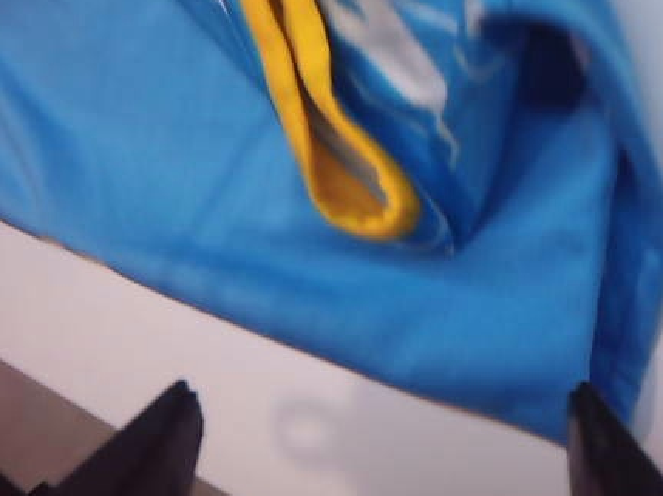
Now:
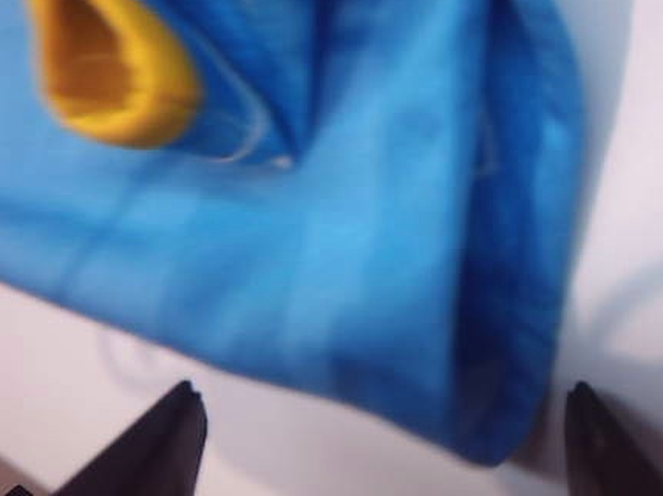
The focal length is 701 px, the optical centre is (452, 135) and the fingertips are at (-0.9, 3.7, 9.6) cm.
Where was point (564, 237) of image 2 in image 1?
[653, 323]
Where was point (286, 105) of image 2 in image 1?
[461, 217]
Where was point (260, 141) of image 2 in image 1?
[443, 238]
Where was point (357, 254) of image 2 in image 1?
[511, 319]
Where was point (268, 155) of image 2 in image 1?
[444, 247]
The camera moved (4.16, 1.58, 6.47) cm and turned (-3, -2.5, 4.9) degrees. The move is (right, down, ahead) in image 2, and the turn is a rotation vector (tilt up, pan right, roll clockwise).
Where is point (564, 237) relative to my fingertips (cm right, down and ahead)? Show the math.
In image 1: (653, 323)
Lens distortion: small
Corrected for the turn = (653, 323) rotated by (3, 2.5, -4.9) degrees = (698, 267)
Disparity in x = 698 - 564 = 134 px
Pixels from centre = 698 - 452 = 246 px
Depth = (focal length * move right - pixels from centre * move ahead) / disparity = (701 * 4.16 - 246 * 6.47) / 134 = (2916.16 - 1591.62) / 134 = 1324.54 / 134 = 9.9 cm
Right of the camera = (x - centre x) * depth / focal length = (564 - 452) * 9.9 / 701 = 1.6 cm
Down from the camera = (y - centre y) * depth / focal length = (237 - 135) * 9.9 / 701 = 1.4 cm
From the fingertips = (right, down, depth) - fingertips = (1.6, 1.4, 9.9) - (-0.9, 3.7, 9.6) = (2.5, -2.3, 0.3) cm
Between the fingers? no
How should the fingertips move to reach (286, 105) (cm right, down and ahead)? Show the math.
In image 1: (461, 217)
Lens distortion: small
Corrected for the turn = (461, 217) rotated by (3, 2.5, -4.9) degrees = (497, 178)
Disparity in x = 497 - 286 = 211 px
Pixels from centre = 497 - 452 = 45 px
Depth = (focal length * move right - pixels from centre * move ahead) / disparity = (701 * 4.16 - 45 * 6.47) / 211 = (2916.16 - 291.15) / 211 = 2625.01 / 211 = 12.4 cm
Right of the camera = (x - centre x) * depth / focal length = (286 - 452) * 12.4 / 701 = -2.9 cm
Down from the camera = (y - centre y) * depth / focal length = (105 - 135) * 12.4 / 701 = -0.5 cm
From the fingertips = (right, down, depth) - fingertips = (-2.9, -0.5, 12.4) - (-0.9, 3.7, 9.6) = (-2.0, -4.2, 2.8) cm
Between the fingers? no
